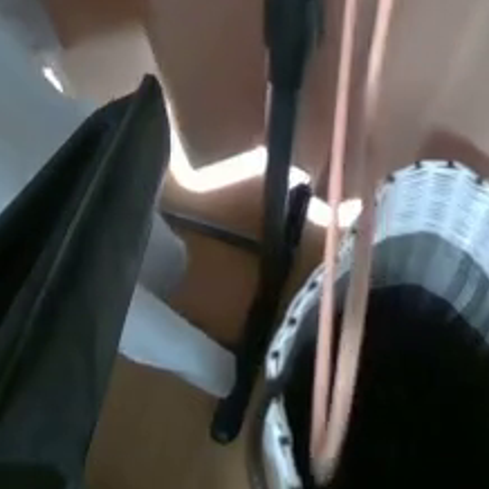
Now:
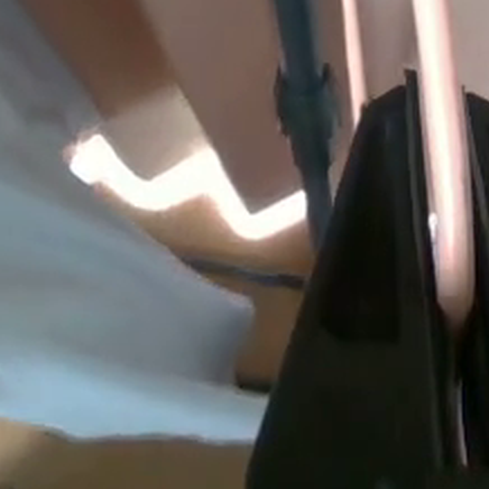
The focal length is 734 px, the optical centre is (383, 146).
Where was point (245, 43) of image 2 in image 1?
out of view
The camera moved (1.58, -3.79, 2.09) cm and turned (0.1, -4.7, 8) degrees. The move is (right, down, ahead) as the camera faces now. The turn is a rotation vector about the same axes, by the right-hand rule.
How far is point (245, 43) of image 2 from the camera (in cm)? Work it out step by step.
In image 1: out of view, so can't triangulate
Depth ≈ 69.2 cm
